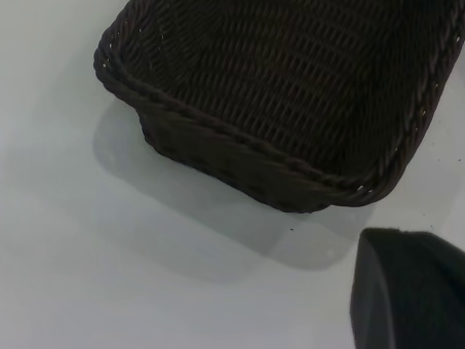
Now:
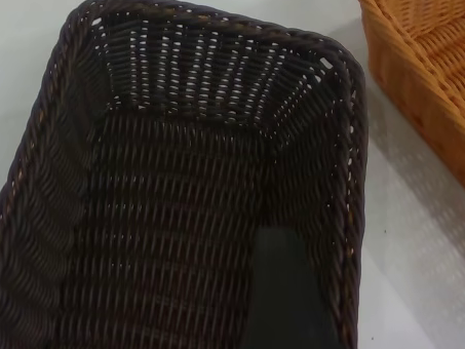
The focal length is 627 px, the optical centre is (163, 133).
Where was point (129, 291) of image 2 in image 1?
[261, 66]
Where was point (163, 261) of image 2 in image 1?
[294, 53]
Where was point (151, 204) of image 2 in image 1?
[294, 14]
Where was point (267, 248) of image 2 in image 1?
[386, 65]
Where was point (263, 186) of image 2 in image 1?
[395, 23]
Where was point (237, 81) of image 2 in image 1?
out of view
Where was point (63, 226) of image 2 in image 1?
[220, 5]
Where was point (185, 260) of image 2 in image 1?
[312, 56]
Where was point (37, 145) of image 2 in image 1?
out of view
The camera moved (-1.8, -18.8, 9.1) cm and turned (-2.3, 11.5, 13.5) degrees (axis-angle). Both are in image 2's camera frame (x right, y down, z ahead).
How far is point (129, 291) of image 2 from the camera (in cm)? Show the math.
Same point in image 1: (261, 66)
Lens distortion: small
Without the rotation = (261, 66) rotated by (2.3, -11.5, -13.5) degrees = (114, 35)
Shift in y = 35 - 291 = -256 px
Pixels from centre = 35 - 133 = -98 px
Depth = (focal length × move down - pixels from centre × move ahead) / shift = (627 × (-18.8) - (-98) × 9.1) / (-256) = (-11787.6 - (-891.8)) / (-256) = -10895.8 / (-256) = 42.6 cm
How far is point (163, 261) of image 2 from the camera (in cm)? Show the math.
Same point in image 1: (294, 53)
Lens distortion: small
Without the rotation = (294, 53) rotated by (2.3, -11.5, -13.5) degrees = (143, 16)
Shift in y = 16 - 261 = -245 px
Pixels from centre = 16 - 133 = -117 px
Depth = (focal length × move down - pixels from centre × move ahead) / shift = (627 × (-18.8) - (-117) × 9.1) / (-245) = (-11787.6 - (-1064.7)) / (-245) = -10722.9 / (-245) = 43.8 cm
